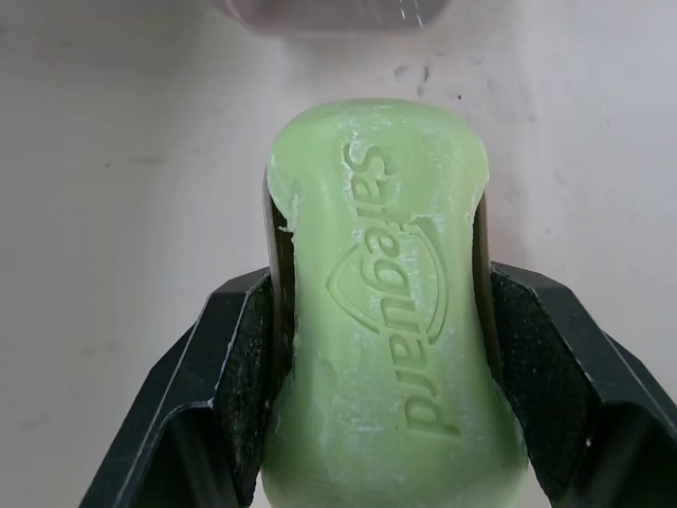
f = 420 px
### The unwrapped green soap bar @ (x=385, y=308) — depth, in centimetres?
7.3 centimetres

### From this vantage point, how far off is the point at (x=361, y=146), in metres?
0.084 metres

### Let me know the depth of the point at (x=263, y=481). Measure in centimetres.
7.4 centimetres

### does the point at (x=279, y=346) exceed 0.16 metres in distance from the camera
no

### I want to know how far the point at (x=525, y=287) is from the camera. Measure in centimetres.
7.5 centimetres

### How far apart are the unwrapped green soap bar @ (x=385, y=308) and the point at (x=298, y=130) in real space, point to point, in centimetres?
4.2 centimetres

